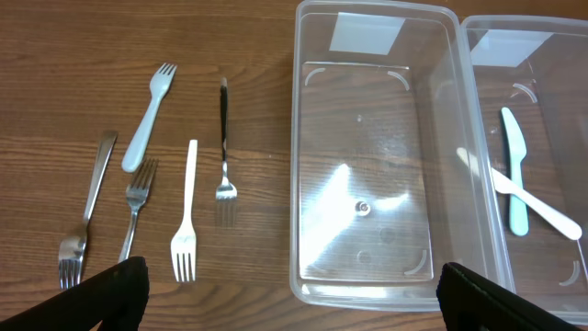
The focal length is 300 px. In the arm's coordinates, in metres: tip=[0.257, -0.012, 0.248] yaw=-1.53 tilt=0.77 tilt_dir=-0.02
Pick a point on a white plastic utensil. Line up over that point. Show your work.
White plastic utensil: pixel (162, 78)
Going straight down, the gripper lands at: (279, 266)
Gap right in the image: about -0.163 m
Gap up in the image: about 0.235 m
Image right, in the arm's axes = (cos(yaw), sin(yaw)) = (cos(-1.53), sin(-1.53)) = (0.041, -0.999)
Image up, in the arm's axes = (-sin(yaw), cos(yaw)) = (0.999, 0.041)
Move = gap right * image right + gap up * image up = -0.163 * (0.041, -0.999) + 0.235 * (0.999, 0.041) = (0.228, 0.172) m
Goal = tip + move = (0.257, -0.012) + (0.228, 0.172) = (0.485, 0.160) m
Length of the move = sqrt(0.228^2 + 0.172^2) = 0.286 m
Already lined up (within 0.02 m)? 0.286 >= 0.02, so no
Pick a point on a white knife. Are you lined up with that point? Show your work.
White knife: pixel (517, 148)
Going straight down, the gripper lands at: (279, 266)
Gap right in the image: about 0.309 m
Gap up in the image: about 0.151 m
Image right, in the arm's axes = (cos(yaw), sin(yaw)) = (cos(-1.53), sin(-1.53)) = (0.041, -0.999)
Image up, in the arm's axes = (-sin(yaw), cos(yaw)) = (0.999, 0.041)
Move = gap right * image right + gap up * image up = 0.309 * (0.041, -0.999) + 0.151 * (0.999, 0.041) = (0.164, -0.302) m
Goal = tip + move = (0.257, -0.012) + (0.164, -0.302) = (0.421, -0.314) m
Length of the move = sqrt(0.164^2 + (-0.302)^2) = 0.344 m
Lined up (within 0.02 m)? 0.344 >= 0.02, so no
